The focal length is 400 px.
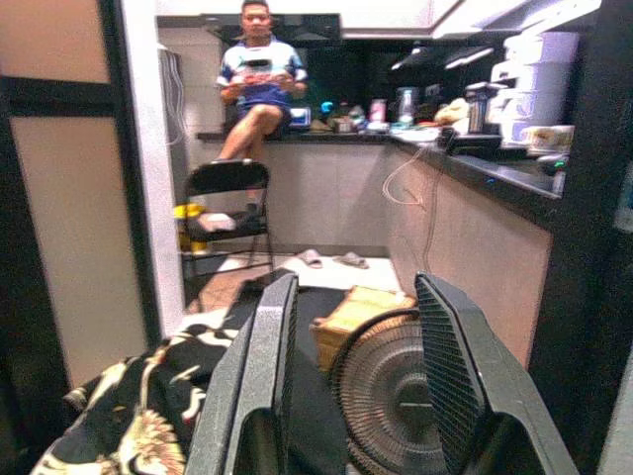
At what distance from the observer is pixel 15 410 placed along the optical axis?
0.537m

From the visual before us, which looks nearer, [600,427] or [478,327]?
[478,327]

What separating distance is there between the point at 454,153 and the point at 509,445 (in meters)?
1.212

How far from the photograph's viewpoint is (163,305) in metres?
1.399

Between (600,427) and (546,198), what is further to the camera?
(546,198)

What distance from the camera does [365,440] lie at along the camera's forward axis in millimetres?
713

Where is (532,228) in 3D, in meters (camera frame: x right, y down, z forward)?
(0.397, -0.007, 0.740)

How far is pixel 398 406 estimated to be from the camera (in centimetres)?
70.4

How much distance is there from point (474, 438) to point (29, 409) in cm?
68.3

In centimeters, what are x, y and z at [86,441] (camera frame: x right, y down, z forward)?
(-27.2, 24.7, 47.0)

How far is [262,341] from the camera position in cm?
8.1

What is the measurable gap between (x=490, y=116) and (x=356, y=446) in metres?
1.476

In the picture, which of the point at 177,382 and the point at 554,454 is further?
the point at 177,382

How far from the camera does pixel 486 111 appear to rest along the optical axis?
169.4 centimetres

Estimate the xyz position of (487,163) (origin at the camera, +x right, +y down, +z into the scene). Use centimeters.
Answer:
(42.6, -17.1, 100.6)

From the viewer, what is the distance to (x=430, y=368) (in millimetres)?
96

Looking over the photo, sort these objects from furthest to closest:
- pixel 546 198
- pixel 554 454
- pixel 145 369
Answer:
pixel 546 198, pixel 145 369, pixel 554 454

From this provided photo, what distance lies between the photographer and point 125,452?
0.428 meters

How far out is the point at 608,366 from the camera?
436mm

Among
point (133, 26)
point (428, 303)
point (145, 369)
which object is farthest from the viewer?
point (133, 26)

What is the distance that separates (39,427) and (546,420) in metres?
0.718

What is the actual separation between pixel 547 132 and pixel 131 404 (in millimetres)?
1348

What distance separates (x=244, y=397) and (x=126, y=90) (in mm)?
1278
